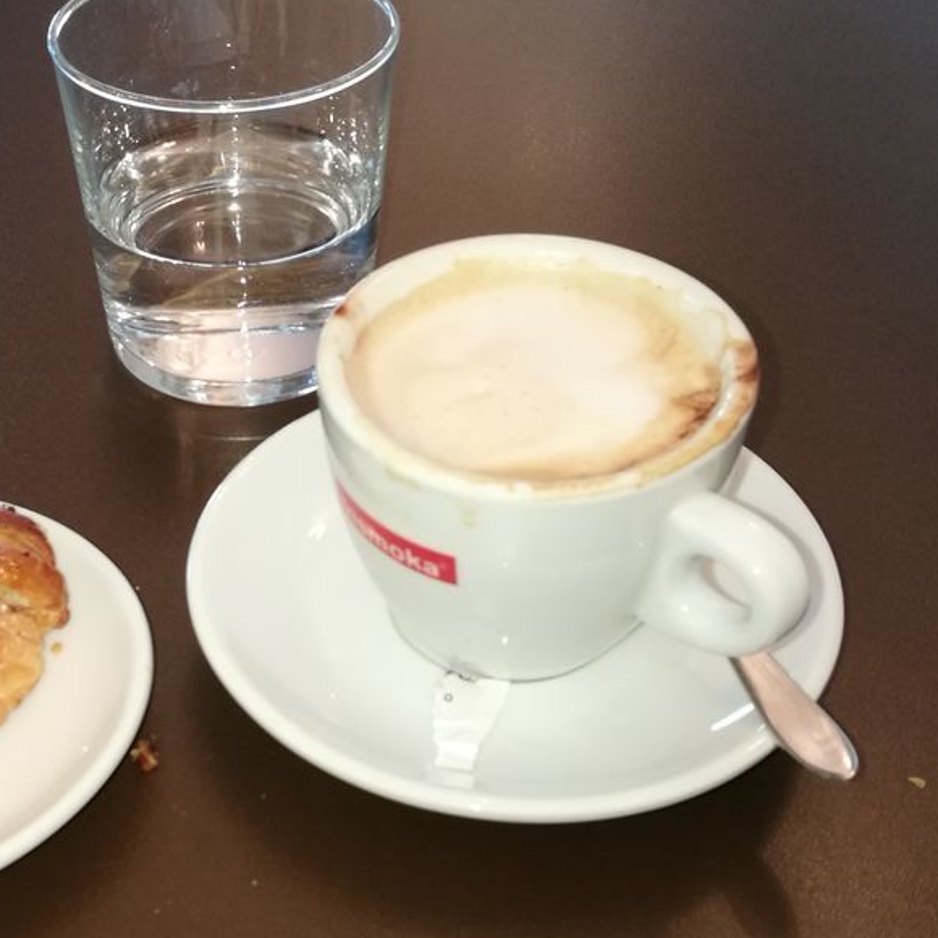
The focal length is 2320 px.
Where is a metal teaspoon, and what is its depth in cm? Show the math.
Location: (798, 718)
Opposite edges: (741, 657), (849, 781)
Apparent size = √((849 − 741)² + (781 − 657)²) = 164 px
Real size ≈ 3.4 cm
Distance = focal length × real size / apparent size = 2320 × 3.4 / 164 = 48.1 cm
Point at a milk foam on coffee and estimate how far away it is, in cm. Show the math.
Location: (536, 371)
Opposite edges: (346, 367), (718, 371)
Apparent size = √((718 − 346)² + (371 − 367)²) = 372 px
Real size ≈ 8.2 cm
Distance = focal length × real size / apparent size = 2320 × 8.2 / 372 = 51.1 cm
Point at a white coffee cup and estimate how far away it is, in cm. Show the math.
Location: (549, 455)
Opposite edges: (350, 296), (777, 641)
Apparent size = √((777 − 350)² + (641 − 296)²) = 549 px
Real size ≈ 11.6 cm
Distance = focal length × real size / apparent size = 2320 × 11.6 / 549 = 49.0 cm
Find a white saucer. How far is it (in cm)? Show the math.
Location: (450, 723)
Opposite edges: (188, 605), (772, 741)
Apparent size = √((772 − 188)² + (741 − 605)²) = 600 px
Real size ≈ 13.0 cm
Distance = focal length × real size / apparent size = 2320 × 13.0 / 600 = 50.3 cm
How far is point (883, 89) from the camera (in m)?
0.718
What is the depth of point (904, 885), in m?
0.481
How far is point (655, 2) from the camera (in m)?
0.764
